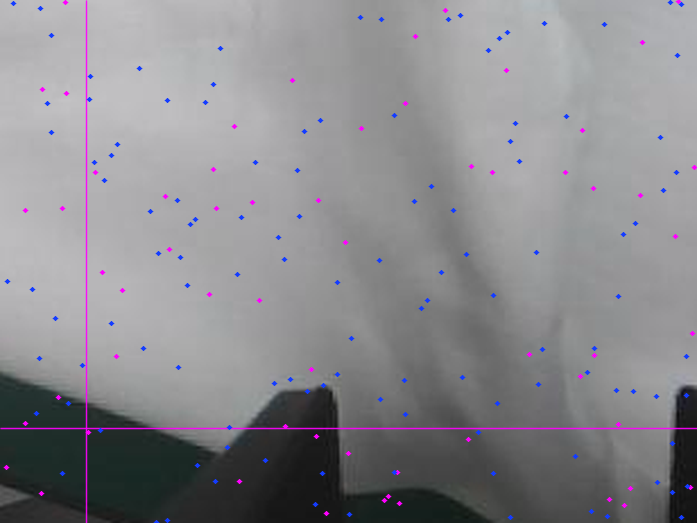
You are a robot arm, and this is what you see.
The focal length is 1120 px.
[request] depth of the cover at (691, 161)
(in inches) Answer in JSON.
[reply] {"value_in": 5.2}
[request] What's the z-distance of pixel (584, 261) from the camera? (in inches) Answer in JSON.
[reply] {"value_in": 5.5}
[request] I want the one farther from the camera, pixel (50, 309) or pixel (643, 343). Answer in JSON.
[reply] {"value": "pixel (50, 309)"}
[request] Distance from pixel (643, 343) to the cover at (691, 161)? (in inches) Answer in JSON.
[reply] {"value_in": 1.0}
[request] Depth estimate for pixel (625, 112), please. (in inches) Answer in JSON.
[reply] {"value_in": 5.2}
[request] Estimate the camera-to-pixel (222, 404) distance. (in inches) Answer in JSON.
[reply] {"value_in": 6.5}
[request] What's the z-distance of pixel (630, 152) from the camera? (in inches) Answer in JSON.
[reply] {"value_in": 5.3}
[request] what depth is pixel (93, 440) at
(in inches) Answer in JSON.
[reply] {"value_in": 7.0}
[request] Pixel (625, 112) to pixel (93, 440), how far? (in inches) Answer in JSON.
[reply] {"value_in": 3.8}
